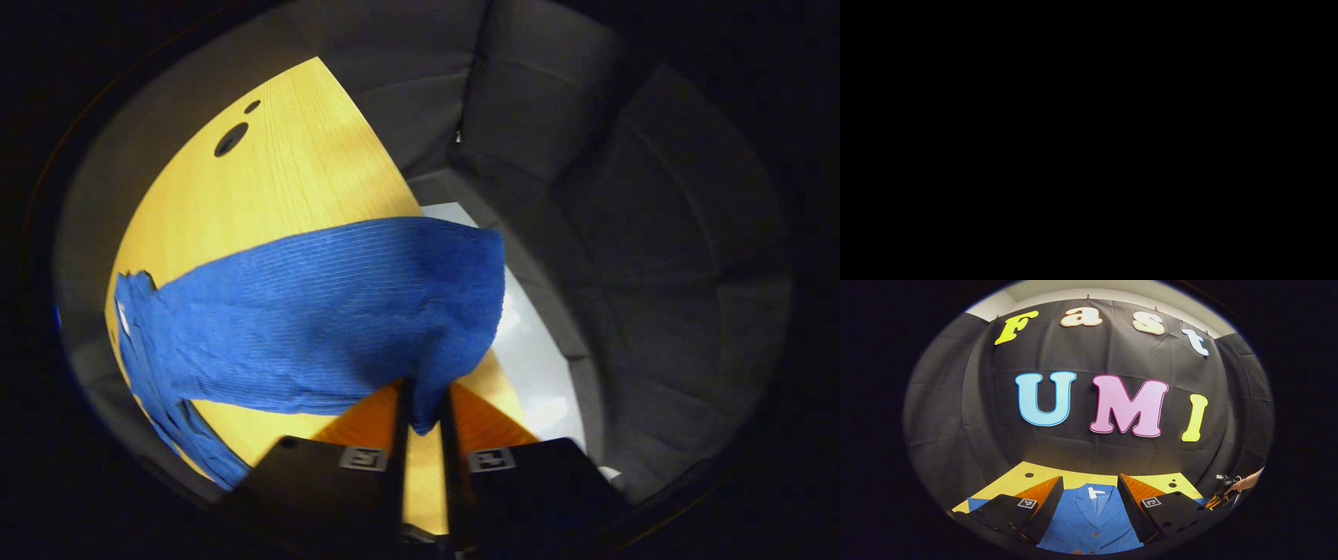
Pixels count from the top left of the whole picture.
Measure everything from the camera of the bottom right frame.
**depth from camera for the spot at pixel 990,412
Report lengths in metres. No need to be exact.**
Roughly 0.63 metres.

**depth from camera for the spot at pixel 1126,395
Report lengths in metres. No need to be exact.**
Roughly 0.53 metres.

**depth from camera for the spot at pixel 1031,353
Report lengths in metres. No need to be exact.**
Roughly 0.52 metres.

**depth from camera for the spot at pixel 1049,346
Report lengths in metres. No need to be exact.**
Roughly 0.50 metres.

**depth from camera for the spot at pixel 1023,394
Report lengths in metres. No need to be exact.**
Roughly 0.57 metres.

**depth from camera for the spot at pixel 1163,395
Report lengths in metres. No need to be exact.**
Roughly 0.50 metres.

